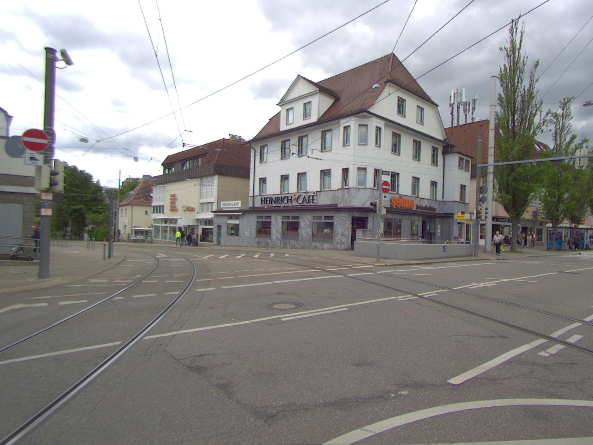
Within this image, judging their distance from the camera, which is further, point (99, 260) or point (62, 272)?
point (99, 260)

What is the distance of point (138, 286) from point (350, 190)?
61.8 feet

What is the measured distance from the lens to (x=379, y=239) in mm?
19672

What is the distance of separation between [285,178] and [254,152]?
5.44m

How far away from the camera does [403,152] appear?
29.3 m

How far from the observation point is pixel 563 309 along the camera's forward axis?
257 inches

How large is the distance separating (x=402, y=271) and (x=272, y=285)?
518 centimetres

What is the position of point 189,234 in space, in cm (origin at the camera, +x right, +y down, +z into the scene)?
(-1321, 143, 4598)

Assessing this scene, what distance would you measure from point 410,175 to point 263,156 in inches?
545

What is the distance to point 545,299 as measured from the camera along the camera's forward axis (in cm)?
734

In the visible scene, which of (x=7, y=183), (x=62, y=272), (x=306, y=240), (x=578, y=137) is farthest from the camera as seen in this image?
(x=578, y=137)

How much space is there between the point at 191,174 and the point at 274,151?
1708 cm

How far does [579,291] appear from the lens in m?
8.39

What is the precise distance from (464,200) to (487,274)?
25107mm

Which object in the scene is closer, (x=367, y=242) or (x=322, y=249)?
(x=367, y=242)

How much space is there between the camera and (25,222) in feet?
57.4

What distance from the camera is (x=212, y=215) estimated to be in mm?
42216

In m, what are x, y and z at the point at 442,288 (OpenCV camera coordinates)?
(3.54, 1.54, 8.67)

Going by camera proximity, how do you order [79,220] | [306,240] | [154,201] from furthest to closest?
[79,220]
[154,201]
[306,240]

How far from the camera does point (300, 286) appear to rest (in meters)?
8.85

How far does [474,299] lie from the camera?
24.3 ft

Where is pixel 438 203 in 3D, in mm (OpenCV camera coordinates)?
(13157, -1663, 33112)

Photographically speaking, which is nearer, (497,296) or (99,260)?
(497,296)
